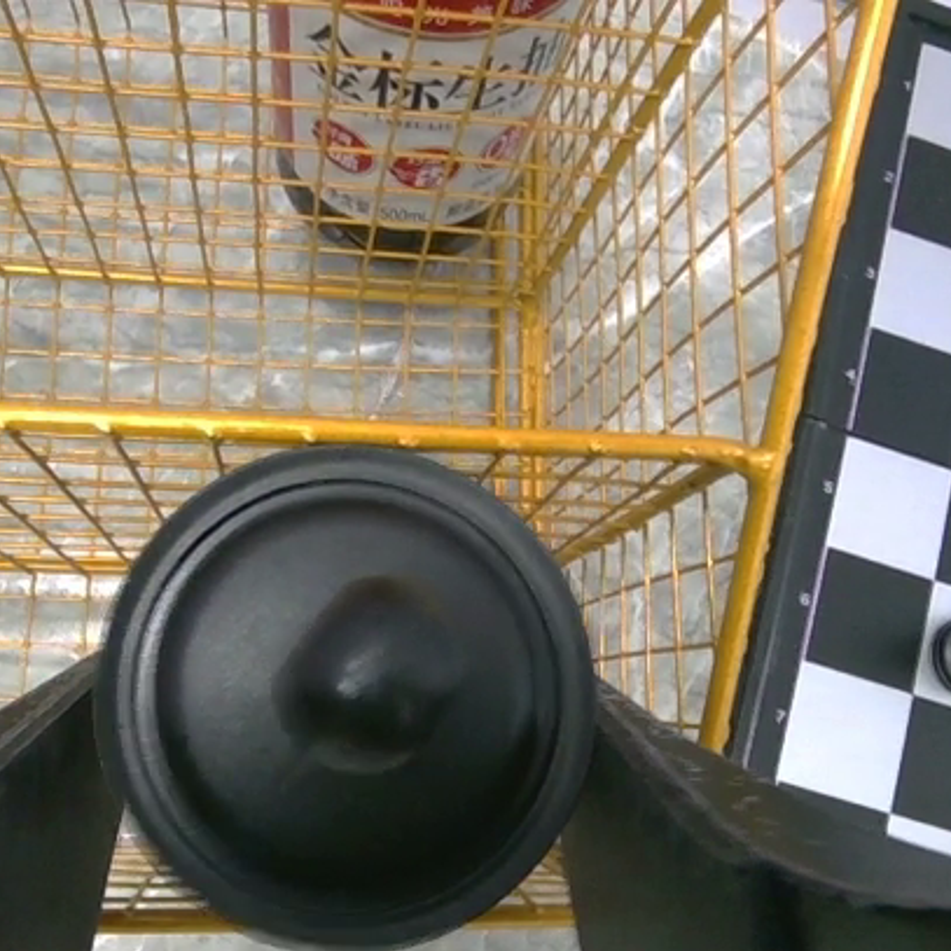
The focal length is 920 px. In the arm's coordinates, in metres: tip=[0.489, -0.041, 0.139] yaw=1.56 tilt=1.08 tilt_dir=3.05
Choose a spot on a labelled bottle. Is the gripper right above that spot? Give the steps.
Labelled bottle: pixel (419, 117)
Spot straight below the gripper: (343, 675)
Offset right in the image ≈ 0.012 m
Offset up in the image ≈ 0.107 m
Image right, in the arm's axes = (cos(yaw), sin(yaw)) = (cos(1.56), sin(1.56)) = (0.011, 1.000)
Image up, in the arm's axes = (-sin(yaw), cos(yaw)) = (-1.000, 0.011)
Move = offset right × image right + offset up × image up = 0.012 × (0.011, 1.000) + 0.107 × (-1.000, 0.011) = (-0.107, 0.013) m
Target = tip + move = (0.489, -0.041) + (-0.107, 0.013) = (0.382, -0.028) m
Distance to move = √((-0.107)² + 0.013²) = 0.108 m
Lined up (within 0.02 m)? 0.108 ≥ 0.02, so no
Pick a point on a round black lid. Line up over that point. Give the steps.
Round black lid: pixel (337, 587)
Spot straight below the gripper: (343, 675)
Offset right in the image ≈ -0.005 m
Offset up in the image ≈ 0.008 m
Image right, in the arm's axes = (cos(yaw), sin(yaw)) = (cos(1.56), sin(1.56)) = (0.011, 1.000)
Image up, in the arm's axes = (-sin(yaw), cos(yaw)) = (-1.000, 0.011)
Move = offset right × image right + offset up × image up = -0.005 × (0.011, 1.000) + 0.008 × (-1.000, 0.011) = (-0.008, -0.005) m
Target = tip + move = (0.489, -0.041) + (-0.008, -0.005) = (0.481, -0.046) m
Distance to move = √((-0.008)² + (-0.005)²) = 0.009 m
Lined up before the move (within 0.02 m)? 0.009 < 0.02, so yes
